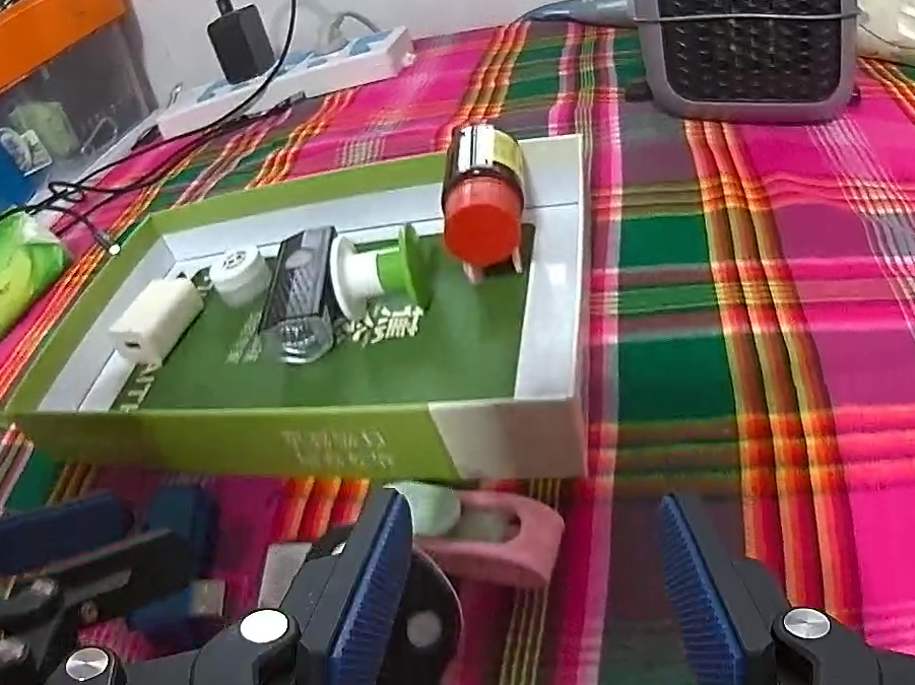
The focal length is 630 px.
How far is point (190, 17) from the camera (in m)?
0.56
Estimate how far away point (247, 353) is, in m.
0.24
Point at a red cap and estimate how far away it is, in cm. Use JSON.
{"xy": [484, 204], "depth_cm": 20.7}
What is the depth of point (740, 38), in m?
0.27
